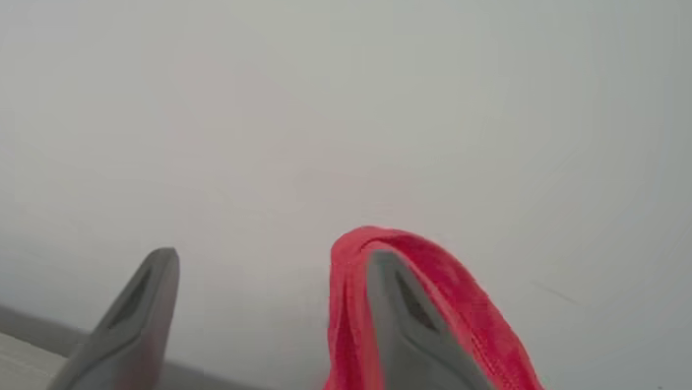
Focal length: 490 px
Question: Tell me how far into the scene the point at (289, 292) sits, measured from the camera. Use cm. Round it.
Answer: 32

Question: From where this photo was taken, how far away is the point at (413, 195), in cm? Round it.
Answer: 24

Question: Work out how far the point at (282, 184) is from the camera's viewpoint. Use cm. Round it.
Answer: 26

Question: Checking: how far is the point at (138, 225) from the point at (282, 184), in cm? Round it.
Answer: 12

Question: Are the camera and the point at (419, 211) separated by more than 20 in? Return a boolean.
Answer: false

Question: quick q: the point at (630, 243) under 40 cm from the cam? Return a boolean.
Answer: true

